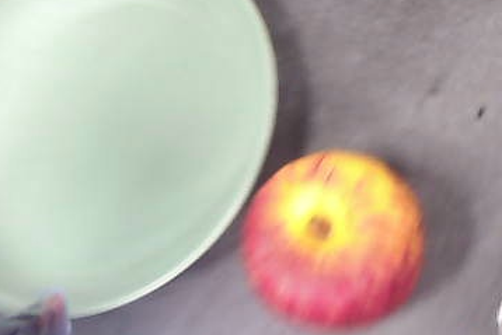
If you had to point to where the plate at x=87, y=115 isn't, would you point right or left of centre?
a) right b) left
-> a
To push the apple off the nearer of the photo's left and right edges, which side of it do I poke, left or right?
a) left b) right
-> a
The apple would fall on which page of a book spread, left or right, if the image is printed mirrored?
a) right b) left
-> b
